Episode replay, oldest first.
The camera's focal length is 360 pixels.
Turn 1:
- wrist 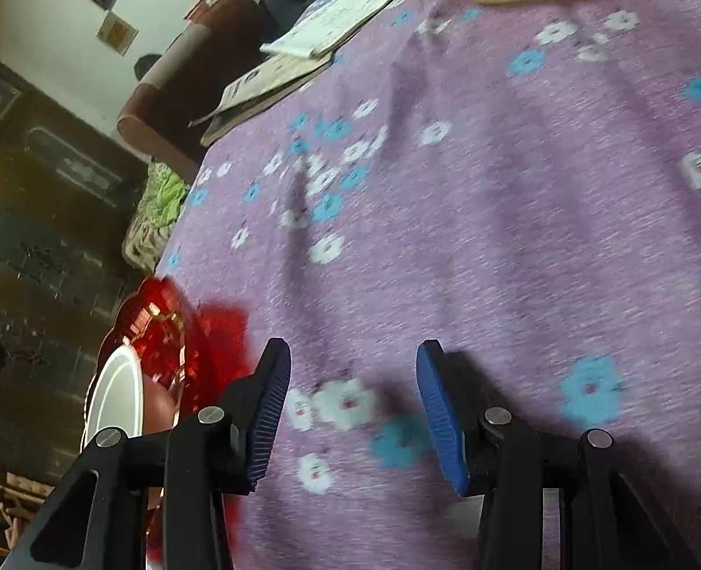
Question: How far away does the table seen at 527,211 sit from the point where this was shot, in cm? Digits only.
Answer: 12.7

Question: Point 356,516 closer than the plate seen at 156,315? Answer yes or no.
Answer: Yes.

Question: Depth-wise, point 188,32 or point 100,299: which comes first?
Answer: point 188,32

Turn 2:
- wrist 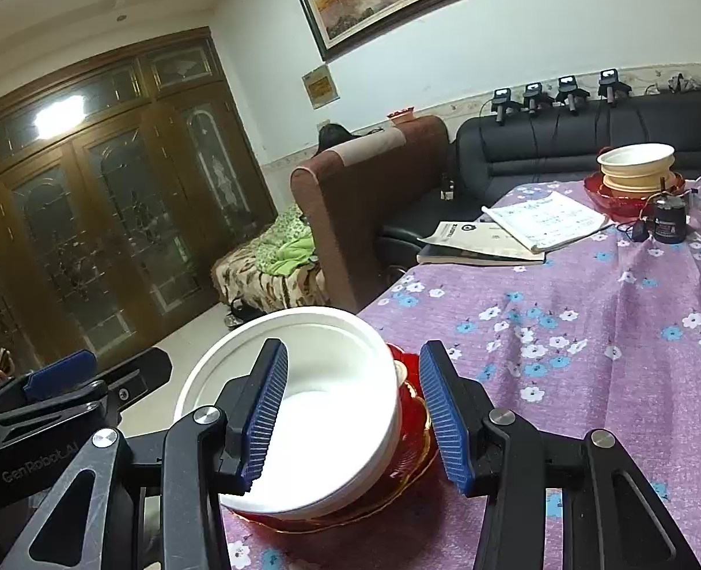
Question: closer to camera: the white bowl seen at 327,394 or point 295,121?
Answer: white bowl seen at 327,394

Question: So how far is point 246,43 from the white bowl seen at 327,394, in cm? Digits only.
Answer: 333.6

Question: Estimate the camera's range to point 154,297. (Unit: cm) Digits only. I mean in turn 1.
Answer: 23.3

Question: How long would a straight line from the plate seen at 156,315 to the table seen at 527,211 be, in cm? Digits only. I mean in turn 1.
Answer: 24.7

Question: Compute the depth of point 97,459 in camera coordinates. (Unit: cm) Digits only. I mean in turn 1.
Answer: 5.9

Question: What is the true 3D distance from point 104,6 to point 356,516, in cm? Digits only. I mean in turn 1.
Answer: 266.9

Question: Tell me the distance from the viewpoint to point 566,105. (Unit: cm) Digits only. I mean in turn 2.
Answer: 123.3

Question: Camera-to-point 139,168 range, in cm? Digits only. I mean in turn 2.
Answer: 248.6

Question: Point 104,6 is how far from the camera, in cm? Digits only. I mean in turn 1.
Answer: 129.1

